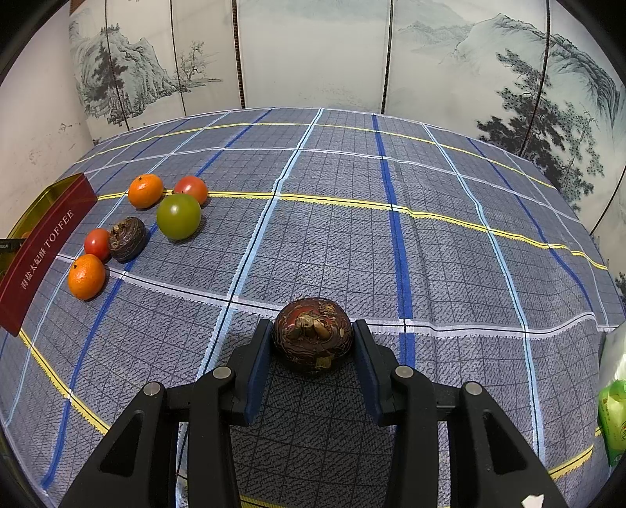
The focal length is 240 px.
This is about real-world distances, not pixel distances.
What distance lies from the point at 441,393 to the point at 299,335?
0.205 feet

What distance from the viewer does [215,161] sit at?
0.844 ft

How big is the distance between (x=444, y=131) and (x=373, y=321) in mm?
452

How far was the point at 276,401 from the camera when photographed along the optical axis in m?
0.102

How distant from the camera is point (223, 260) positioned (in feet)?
0.520

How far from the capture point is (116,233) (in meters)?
0.147

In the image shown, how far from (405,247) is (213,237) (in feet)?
0.472

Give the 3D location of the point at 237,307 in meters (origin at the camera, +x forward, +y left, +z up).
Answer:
(0.136, 0.043, -0.025)

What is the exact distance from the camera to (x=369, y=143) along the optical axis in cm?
28.8

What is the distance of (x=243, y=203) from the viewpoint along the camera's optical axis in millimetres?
199

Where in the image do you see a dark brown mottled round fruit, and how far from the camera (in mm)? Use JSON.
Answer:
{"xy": [312, 339], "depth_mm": 100}

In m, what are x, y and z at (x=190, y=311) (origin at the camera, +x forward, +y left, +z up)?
(0.133, 0.074, -0.028)

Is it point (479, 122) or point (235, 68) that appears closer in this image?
point (479, 122)

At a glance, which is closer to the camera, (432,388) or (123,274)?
(432,388)

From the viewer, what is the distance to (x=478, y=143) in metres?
0.357

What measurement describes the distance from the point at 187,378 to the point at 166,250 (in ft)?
0.345

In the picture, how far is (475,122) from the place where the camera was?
51.4cm

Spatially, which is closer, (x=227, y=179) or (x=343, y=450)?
(x=343, y=450)
